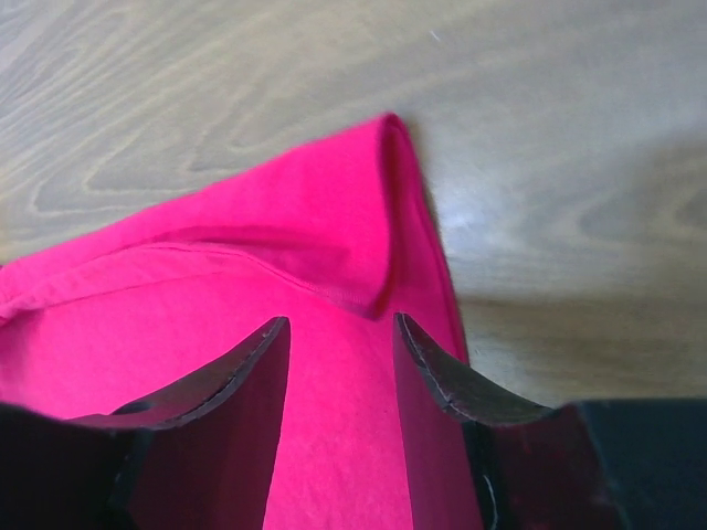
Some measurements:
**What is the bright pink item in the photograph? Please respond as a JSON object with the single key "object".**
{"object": "piece of cloth"}

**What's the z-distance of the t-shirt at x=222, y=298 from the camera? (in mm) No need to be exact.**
The camera is 243 mm from the t-shirt at x=222, y=298.

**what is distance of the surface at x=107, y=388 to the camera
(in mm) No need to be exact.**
Close to 342 mm.

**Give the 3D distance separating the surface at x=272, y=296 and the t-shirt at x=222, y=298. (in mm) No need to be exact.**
Close to 39 mm.

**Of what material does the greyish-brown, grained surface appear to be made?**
The surface appears to be made of wood or a wood-effect laminate.

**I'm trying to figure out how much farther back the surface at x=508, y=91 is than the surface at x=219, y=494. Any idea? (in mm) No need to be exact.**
That's about 77 mm.

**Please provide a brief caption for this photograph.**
Gripper above folded pink fabric

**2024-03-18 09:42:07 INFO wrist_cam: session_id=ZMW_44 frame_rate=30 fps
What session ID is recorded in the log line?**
ZMW_44

